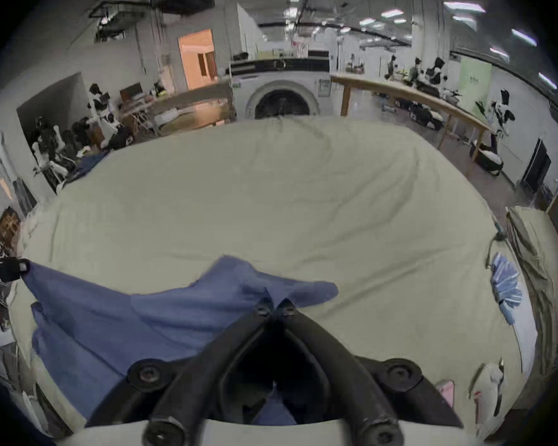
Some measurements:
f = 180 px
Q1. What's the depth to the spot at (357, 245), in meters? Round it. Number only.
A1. 0.26

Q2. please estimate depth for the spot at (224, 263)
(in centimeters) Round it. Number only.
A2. 24

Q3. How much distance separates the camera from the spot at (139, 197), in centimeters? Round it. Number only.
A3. 37

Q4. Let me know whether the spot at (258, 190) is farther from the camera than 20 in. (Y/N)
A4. N

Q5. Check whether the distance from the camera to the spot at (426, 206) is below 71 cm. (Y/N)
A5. Y

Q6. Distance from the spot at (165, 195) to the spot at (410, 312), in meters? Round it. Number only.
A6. 0.51

